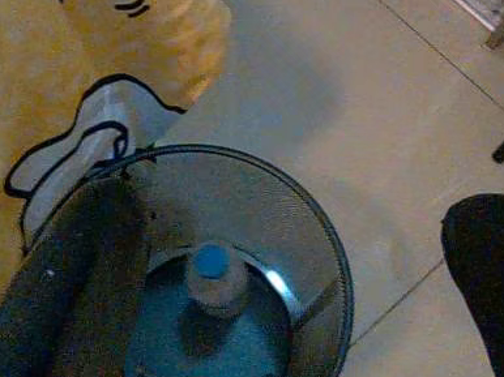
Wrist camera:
Question: Would a 1.4 centimeters slot accommodate the blue cap seen at [210, 258] widthwise? Reply YES or NO.
Answer: NO

Question: Depth estimate for the blue cap seen at [210, 258], please. Measure in centimetres. Reply in plain English.
Answer: Estimated at 50.2 centimeters.

